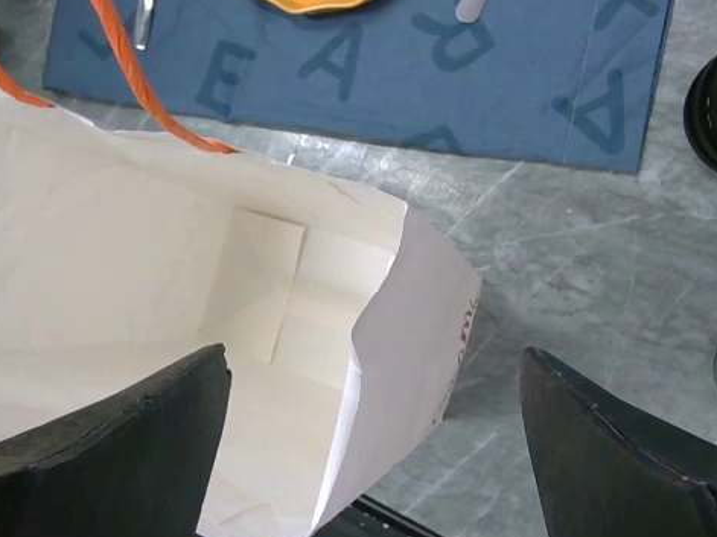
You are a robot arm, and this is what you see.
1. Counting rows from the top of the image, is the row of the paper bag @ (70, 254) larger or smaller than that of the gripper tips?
The row number is smaller for the paper bag @ (70, 254).
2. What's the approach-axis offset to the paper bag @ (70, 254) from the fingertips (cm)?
Roughly 13.9 cm.
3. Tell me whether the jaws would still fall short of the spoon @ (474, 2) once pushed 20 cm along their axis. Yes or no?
Yes
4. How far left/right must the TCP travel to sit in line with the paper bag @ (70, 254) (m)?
Close to 0.171 m left.
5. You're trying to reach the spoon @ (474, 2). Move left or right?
Should be right.
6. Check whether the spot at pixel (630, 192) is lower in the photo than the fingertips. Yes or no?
No.
